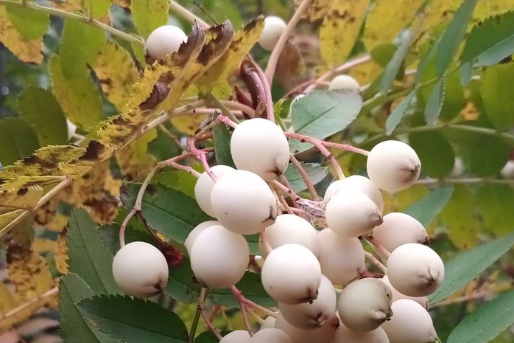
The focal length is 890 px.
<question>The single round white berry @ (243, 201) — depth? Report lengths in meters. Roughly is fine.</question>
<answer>0.11</answer>
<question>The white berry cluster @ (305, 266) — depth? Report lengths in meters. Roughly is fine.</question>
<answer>0.11</answer>
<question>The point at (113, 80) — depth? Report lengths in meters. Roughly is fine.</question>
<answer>0.15</answer>
